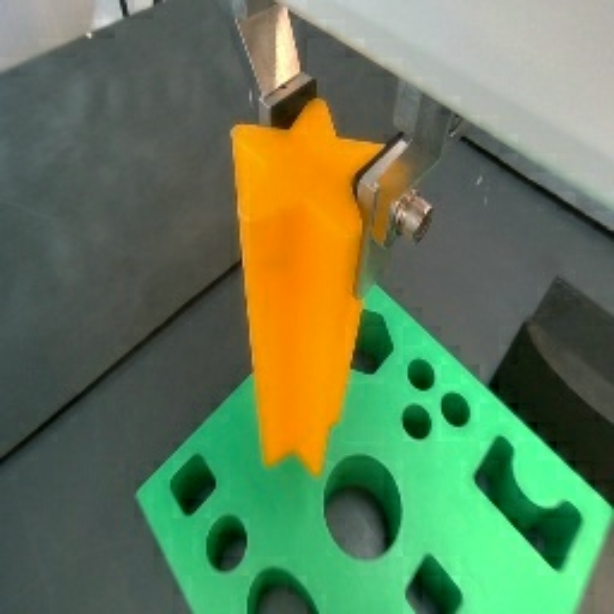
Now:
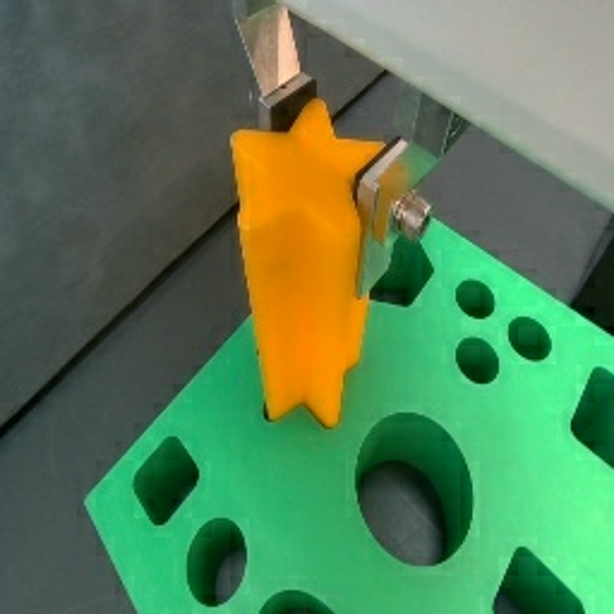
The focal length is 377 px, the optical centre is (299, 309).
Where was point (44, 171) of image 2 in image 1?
[105, 221]
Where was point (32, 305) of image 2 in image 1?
[88, 324]
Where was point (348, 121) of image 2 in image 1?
hidden
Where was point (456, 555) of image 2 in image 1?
[385, 555]
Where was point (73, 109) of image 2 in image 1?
[130, 174]
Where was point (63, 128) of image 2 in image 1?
[121, 189]
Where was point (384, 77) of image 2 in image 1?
hidden
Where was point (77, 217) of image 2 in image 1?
[126, 258]
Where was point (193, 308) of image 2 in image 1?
[210, 339]
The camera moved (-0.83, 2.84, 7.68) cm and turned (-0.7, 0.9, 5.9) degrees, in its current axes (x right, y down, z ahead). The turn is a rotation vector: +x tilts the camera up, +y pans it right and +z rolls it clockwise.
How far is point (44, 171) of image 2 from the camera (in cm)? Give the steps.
Same point in image 1: (105, 221)
Lens distortion: small, but non-square pixels can throw off triangulation
Estimated depth ≈ 26.8 cm
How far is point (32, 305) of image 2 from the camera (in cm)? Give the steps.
Same point in image 1: (88, 324)
Lens distortion: small
With the camera's turn undone = (88, 324) rotated by (0.7, -0.9, -5.9) degrees = (83, 342)
Disparity in x = 83 - 32 = 51 px
Pixels from centre = 83 - 299 = -216 px
Depth = (focal length × move right - pixels from centre × move ahead) / disparity = (377 × (-0.83) - (-216) × 7.68) / 51 = (-312.91 - (-1658.88)) / 51 = 1345.97 / 51 = 26.4 cm
